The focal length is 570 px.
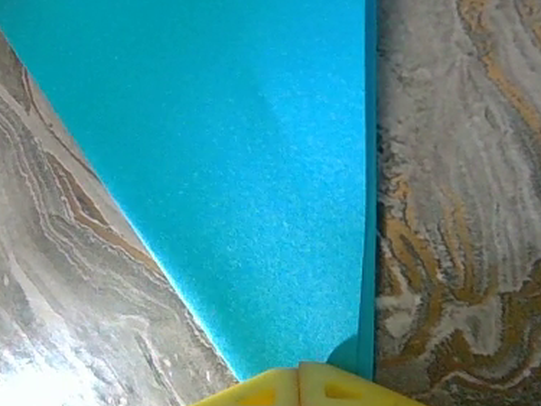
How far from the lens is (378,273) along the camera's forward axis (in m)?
0.084

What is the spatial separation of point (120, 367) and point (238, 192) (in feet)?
0.181

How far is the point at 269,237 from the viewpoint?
0.300 ft

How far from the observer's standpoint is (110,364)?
4.93 inches

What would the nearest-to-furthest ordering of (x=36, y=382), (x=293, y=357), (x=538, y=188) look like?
(x=538, y=188)
(x=293, y=357)
(x=36, y=382)

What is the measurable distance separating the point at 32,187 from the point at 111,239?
2.6 centimetres

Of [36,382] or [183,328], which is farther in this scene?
[36,382]

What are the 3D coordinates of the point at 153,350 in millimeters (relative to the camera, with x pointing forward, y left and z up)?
(116, 24, -30)

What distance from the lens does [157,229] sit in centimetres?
10.5

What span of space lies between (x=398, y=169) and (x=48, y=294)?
9.2 centimetres

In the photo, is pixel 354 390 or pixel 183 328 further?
pixel 183 328

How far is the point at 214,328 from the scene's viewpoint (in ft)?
0.337

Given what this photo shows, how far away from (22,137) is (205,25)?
59mm

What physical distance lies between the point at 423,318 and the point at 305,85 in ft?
0.125

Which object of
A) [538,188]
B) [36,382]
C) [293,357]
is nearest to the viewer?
[538,188]

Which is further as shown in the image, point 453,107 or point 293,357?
point 293,357

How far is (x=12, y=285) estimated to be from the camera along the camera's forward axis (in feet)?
0.462

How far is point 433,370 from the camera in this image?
8.3cm

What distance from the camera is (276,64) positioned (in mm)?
84

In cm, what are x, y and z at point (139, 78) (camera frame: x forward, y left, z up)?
(10.0, 2.3, 2.2)

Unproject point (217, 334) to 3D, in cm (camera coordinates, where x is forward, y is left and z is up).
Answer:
(10.3, 1.0, -2.4)

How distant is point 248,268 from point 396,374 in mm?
29

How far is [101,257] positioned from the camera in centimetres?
11.9
